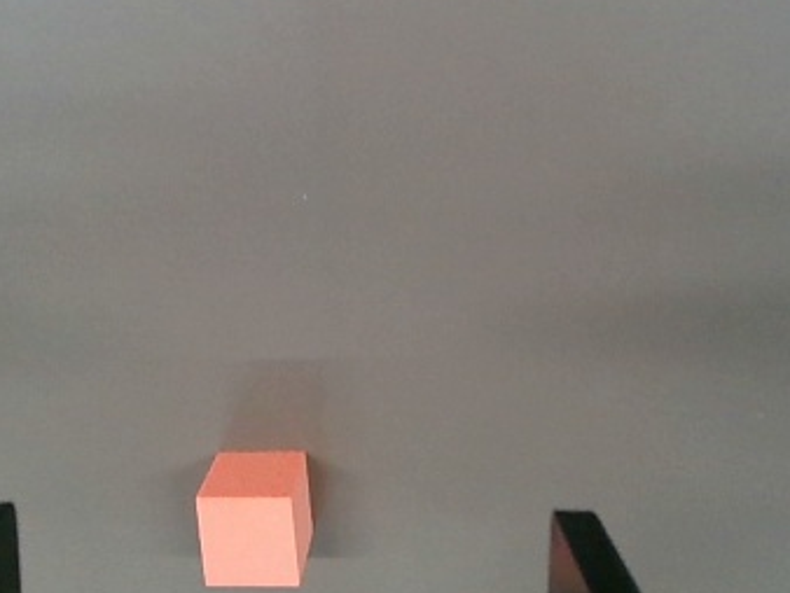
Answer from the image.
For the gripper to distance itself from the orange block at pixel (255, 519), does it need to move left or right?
right
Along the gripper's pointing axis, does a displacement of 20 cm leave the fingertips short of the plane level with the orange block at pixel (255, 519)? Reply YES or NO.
YES
